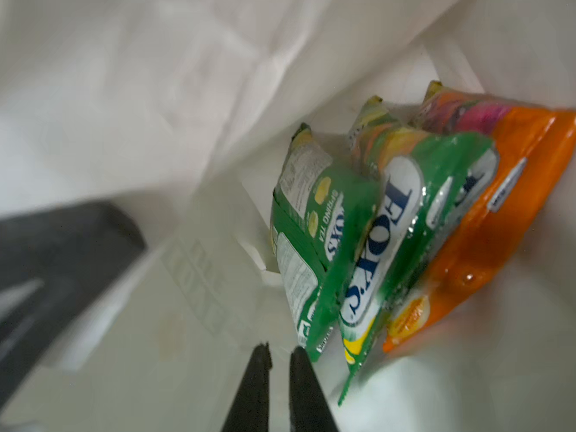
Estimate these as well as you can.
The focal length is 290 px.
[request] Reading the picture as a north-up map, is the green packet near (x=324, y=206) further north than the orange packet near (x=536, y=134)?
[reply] No.
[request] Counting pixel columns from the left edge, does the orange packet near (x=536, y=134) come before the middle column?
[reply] No.
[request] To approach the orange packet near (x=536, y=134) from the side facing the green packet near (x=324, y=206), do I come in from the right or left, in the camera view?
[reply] Left.
